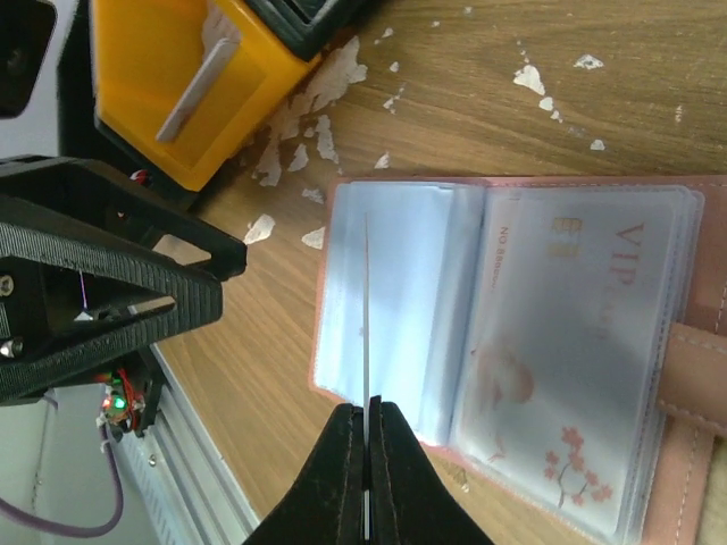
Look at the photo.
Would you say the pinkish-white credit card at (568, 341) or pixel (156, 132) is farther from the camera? pixel (156, 132)
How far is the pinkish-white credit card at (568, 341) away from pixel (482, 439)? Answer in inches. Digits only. 1.8
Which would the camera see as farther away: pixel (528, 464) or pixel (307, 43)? pixel (307, 43)
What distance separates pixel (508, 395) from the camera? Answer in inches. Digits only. 5.5
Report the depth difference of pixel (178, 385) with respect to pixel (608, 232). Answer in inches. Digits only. 9.4
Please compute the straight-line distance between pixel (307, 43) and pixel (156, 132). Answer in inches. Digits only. 4.9
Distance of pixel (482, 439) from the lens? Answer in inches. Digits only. 5.7
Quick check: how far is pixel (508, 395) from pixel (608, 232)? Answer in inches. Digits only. 2.2
